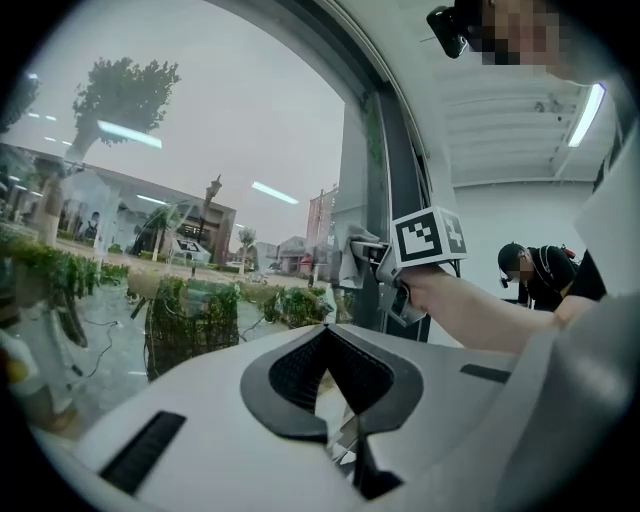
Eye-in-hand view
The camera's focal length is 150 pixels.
(1) Measure how far the surface at 414,316 and the cloth at 348,263 are from each other.
[a] 6.4 cm
[b] 10.0 cm
[c] 15.9 cm
Solution: c
(2) Measure how far the surface at 382,182 and the surface at 382,326 are from each other.
[a] 61.1 cm
[b] 100.5 cm
Solution: a
(3) Measure how far the surface at 387,293 and the surface at 381,123 are from each other.
[a] 162.4 cm
[b] 483.1 cm
[c] 280.1 cm
[d] 94.1 cm
Solution: d
(4) Measure how far the surface at 450,199 and the surface at 410,201 are from each other.
[a] 70.3 cm
[b] 174.9 cm
[c] 44.6 cm
[d] 110.9 cm
Solution: d
(5) Less than 17 cm between the lens and the cloth at 348,263?
[a] Yes
[b] No
Solution: b
(6) Does the gap between the lens and the surface at 382,326 exceed 39 cm?
[a] Yes
[b] No
Solution: a
(7) am i right that the surface at 410,201 is further from camera than the surface at 450,199
[a] No
[b] Yes
Solution: a
